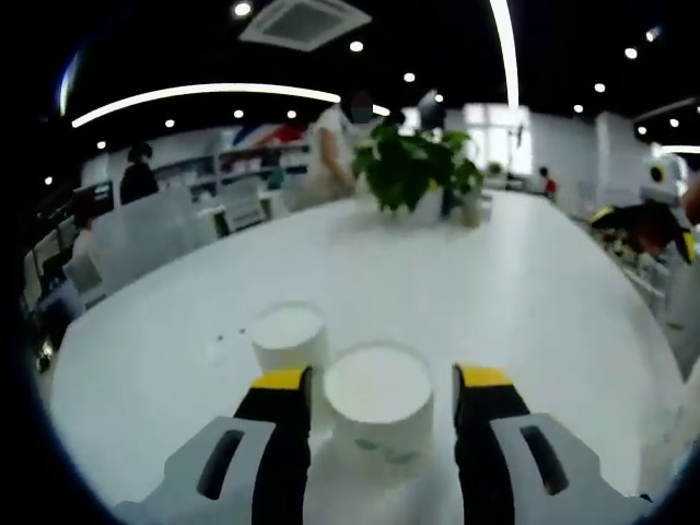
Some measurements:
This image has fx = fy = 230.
Where in the image do you see any table, and how far from the camera (in metres)? 525,295, 0.29 metres
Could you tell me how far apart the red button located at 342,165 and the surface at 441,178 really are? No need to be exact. Not in view
